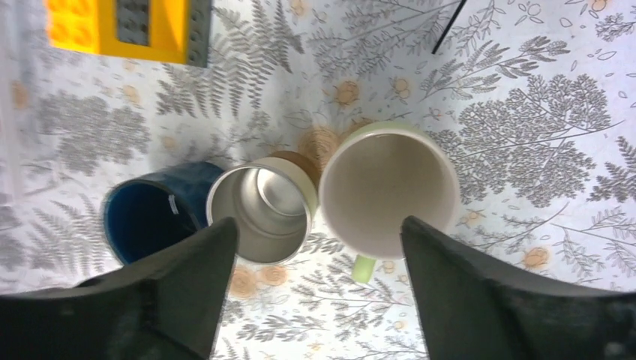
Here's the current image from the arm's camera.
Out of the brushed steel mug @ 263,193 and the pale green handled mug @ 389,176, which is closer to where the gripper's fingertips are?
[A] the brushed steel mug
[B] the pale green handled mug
B
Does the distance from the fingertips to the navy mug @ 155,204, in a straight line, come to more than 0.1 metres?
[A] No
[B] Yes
B
